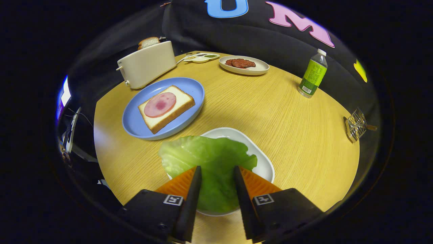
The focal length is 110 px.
Please compute the straight-line distance between the round wooden table near (287, 122) and the white toaster near (145, 64). Use centimeters.
45.2 centimetres
depth of the white tray near (264, 162)
Use centimeters.
15.9 centimetres
How do the big green lettuce leaf near (206, 155) and the white toaster near (145, 64) compare, which is closer to the camera?
the big green lettuce leaf
